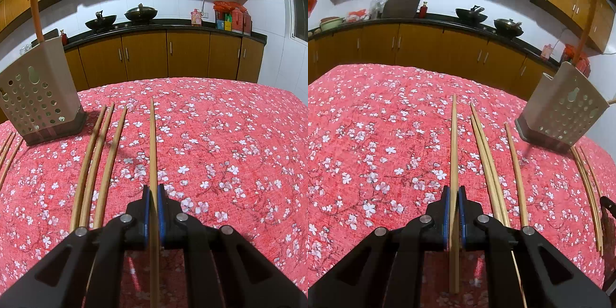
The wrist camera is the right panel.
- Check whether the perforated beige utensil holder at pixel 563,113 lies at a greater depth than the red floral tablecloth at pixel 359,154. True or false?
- True
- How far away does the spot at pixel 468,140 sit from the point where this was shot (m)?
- 0.182 m
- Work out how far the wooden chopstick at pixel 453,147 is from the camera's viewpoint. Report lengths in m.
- 0.166 m
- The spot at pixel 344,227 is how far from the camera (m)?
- 0.078 m
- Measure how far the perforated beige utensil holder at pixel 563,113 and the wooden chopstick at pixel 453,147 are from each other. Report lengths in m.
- 0.174 m
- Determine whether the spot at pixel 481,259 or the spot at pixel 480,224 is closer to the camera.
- The spot at pixel 480,224
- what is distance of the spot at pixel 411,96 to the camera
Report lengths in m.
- 0.210 m
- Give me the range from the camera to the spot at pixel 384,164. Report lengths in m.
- 0.127 m
